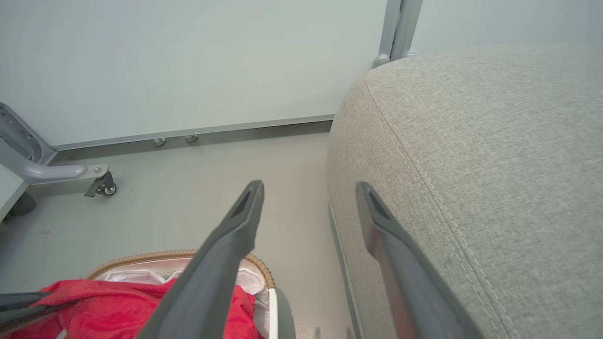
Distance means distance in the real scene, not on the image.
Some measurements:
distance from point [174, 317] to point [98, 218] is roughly 71 cm
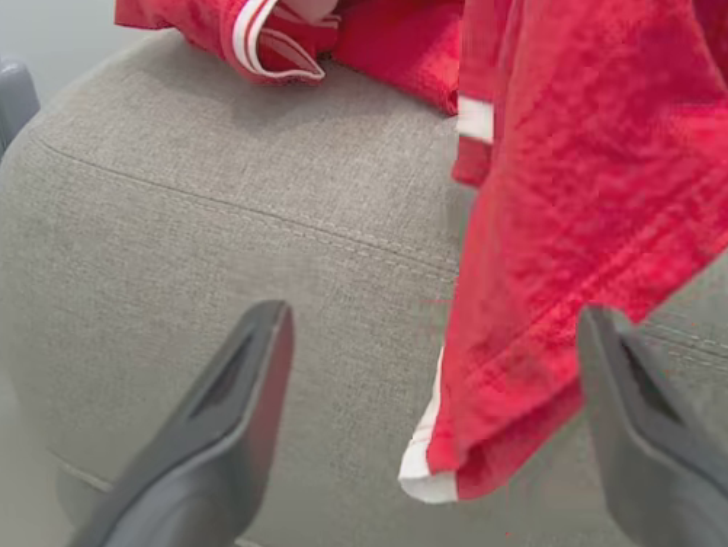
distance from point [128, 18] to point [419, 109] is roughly 16 cm
